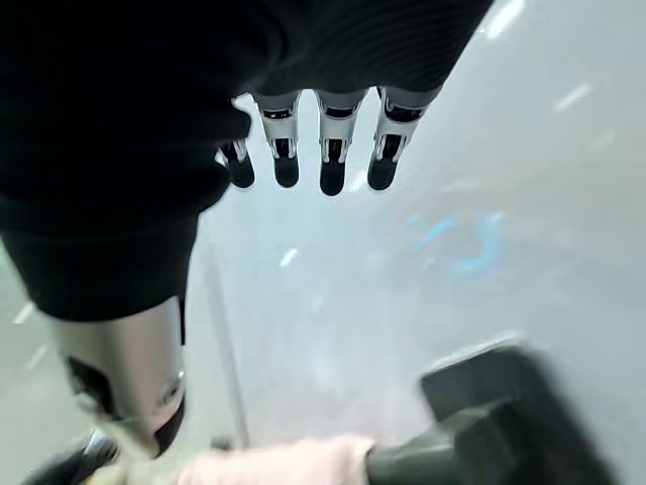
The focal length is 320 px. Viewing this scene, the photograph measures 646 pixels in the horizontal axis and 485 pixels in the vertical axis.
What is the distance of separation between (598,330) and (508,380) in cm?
6.6

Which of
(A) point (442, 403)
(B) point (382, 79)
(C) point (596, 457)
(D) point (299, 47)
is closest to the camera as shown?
(D) point (299, 47)

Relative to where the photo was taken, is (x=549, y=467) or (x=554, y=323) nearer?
(x=549, y=467)

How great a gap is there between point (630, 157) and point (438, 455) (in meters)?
0.180

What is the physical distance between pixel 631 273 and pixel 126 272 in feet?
0.732

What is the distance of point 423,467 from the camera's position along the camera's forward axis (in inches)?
5.65

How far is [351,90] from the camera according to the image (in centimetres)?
9.1

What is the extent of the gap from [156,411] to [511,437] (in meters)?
0.145

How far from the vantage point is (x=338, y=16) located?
6.5cm

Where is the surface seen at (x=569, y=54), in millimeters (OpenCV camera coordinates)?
(159, -124, 191)

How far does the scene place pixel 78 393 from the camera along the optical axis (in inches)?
2.84

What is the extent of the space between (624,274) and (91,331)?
0.229m

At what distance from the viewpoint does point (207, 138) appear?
0.186ft

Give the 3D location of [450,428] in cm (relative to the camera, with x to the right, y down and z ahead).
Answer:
(6.2, 7.5, 14.0)

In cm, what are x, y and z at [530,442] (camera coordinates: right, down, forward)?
(9.7, 8.0, 13.9)

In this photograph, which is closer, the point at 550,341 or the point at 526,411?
the point at 526,411

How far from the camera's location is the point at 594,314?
17.2cm

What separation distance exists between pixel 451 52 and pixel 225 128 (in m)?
0.063

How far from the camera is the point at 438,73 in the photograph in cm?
8.9

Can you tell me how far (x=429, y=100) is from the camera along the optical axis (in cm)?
11.8

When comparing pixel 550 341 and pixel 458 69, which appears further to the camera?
pixel 458 69

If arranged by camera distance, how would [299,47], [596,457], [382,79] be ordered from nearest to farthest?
[299,47], [382,79], [596,457]

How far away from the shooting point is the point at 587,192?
0.179 metres
